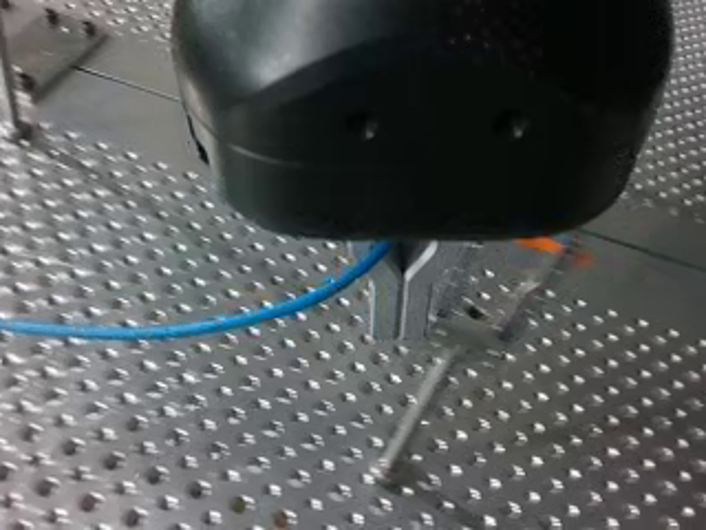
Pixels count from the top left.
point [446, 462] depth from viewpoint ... 33 cm
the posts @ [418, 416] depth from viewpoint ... 28 cm
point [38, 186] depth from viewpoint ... 40 cm
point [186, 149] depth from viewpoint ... 45 cm
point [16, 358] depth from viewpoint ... 32 cm
